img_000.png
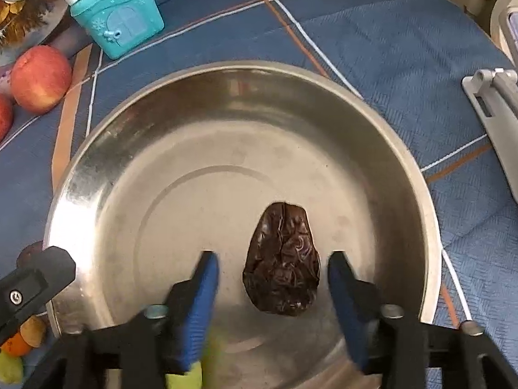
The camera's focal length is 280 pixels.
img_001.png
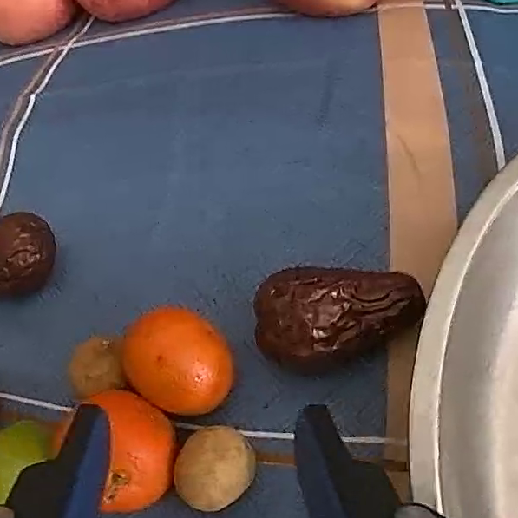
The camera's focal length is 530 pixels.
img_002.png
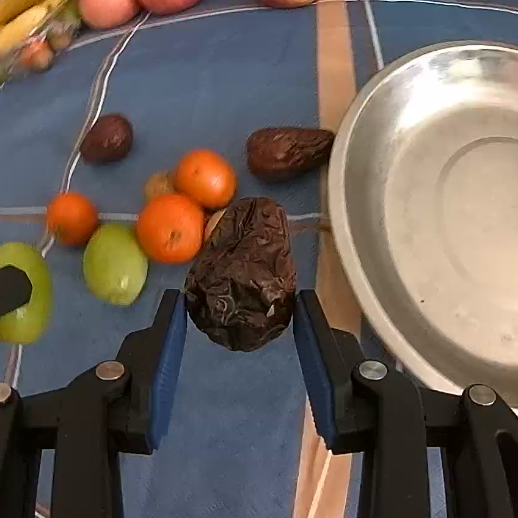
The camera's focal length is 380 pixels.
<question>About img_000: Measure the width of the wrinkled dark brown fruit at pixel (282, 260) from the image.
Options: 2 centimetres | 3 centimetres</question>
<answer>3 centimetres</answer>
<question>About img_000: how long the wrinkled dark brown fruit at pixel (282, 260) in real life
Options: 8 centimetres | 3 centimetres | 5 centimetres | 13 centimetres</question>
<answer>5 centimetres</answer>
